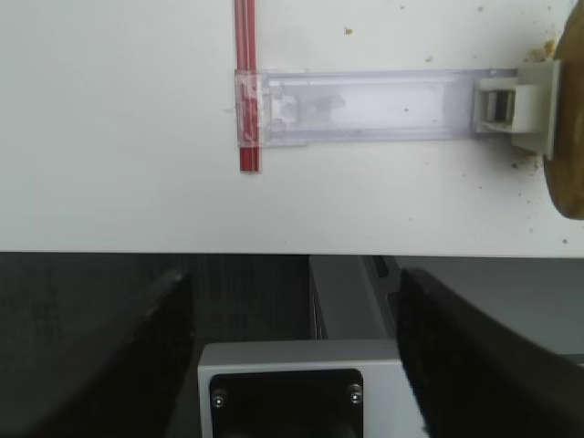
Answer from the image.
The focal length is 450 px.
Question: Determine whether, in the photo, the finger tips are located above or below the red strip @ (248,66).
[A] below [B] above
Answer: [A] below

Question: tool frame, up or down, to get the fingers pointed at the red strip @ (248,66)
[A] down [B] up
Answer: [B] up

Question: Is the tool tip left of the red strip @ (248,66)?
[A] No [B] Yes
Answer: [A] No

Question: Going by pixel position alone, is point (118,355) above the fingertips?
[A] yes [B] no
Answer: [B] no

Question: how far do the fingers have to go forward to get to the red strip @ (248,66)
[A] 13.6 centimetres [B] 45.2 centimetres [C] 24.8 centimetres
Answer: [A] 13.6 centimetres

